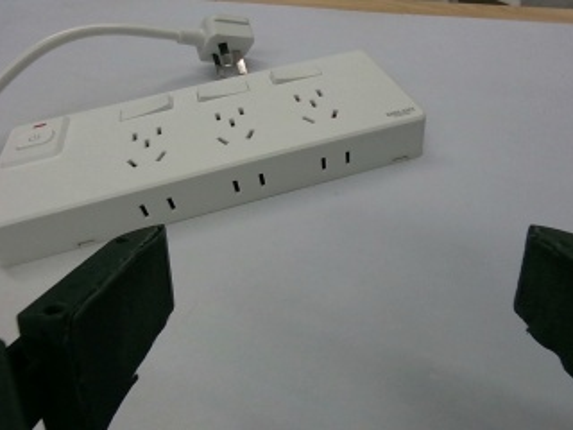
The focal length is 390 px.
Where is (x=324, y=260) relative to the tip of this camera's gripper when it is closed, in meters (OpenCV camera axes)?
(0.001, 0.013, 0.052)

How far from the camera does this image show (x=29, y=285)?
17.5 centimetres

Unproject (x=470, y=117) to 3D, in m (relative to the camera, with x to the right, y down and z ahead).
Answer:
(0.107, -0.057, 0.221)

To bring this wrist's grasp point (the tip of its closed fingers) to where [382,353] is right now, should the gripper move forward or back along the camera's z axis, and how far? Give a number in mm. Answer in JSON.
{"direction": "forward", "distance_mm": 21}

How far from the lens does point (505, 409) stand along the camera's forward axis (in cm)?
11.5

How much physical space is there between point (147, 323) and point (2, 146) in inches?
9.75

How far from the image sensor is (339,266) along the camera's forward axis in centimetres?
16.0

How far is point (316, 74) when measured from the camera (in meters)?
0.227

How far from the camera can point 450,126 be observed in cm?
21.7

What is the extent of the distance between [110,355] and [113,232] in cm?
12.7

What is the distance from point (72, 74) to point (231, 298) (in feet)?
0.907

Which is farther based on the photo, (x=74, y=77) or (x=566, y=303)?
(x=74, y=77)

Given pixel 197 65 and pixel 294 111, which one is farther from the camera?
pixel 197 65

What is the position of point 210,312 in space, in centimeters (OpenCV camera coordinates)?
(-2.9, 3.8, 15.3)

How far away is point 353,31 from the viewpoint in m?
0.324

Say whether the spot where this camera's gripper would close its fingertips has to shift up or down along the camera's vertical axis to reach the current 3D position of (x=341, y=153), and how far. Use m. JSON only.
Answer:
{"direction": "up", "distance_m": 0.036}

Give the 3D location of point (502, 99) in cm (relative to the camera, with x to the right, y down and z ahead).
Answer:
(13.2, -7.1, 23.0)

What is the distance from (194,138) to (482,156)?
5.80 inches

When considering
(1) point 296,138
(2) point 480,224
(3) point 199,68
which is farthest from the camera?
(3) point 199,68

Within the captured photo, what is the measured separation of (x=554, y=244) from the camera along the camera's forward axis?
0.255 feet

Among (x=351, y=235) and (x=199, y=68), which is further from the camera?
(x=199, y=68)

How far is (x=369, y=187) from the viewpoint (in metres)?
0.191

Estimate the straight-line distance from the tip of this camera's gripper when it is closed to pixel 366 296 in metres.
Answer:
0.047

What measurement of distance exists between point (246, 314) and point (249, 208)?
5.8cm

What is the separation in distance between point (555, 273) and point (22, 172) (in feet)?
0.718

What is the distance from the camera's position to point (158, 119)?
213 millimetres

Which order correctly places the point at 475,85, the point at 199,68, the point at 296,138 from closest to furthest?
the point at 296,138 → the point at 475,85 → the point at 199,68
